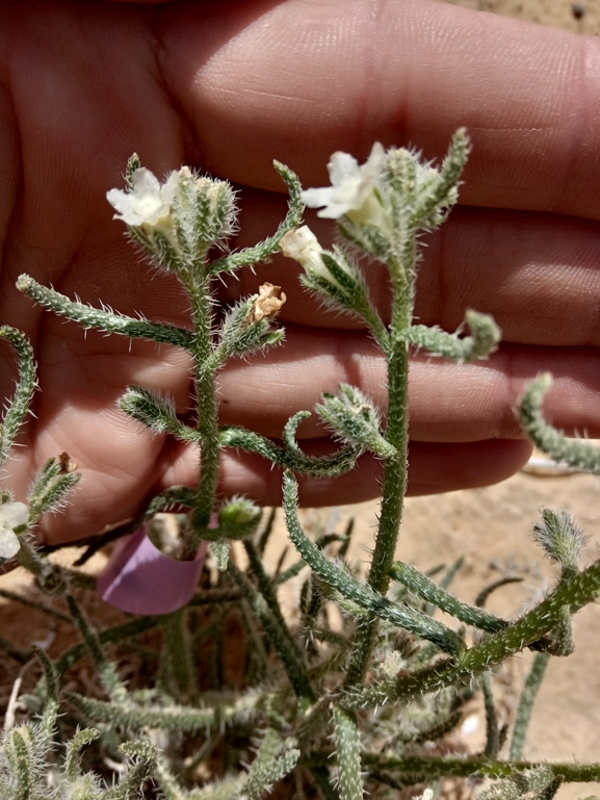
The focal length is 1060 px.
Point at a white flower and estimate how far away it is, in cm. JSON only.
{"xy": [349, 188], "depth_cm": 11.8}
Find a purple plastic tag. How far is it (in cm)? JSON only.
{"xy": [148, 577], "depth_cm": 16.1}
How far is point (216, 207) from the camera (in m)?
0.127
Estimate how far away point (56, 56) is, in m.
0.149
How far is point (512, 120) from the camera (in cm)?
14.9
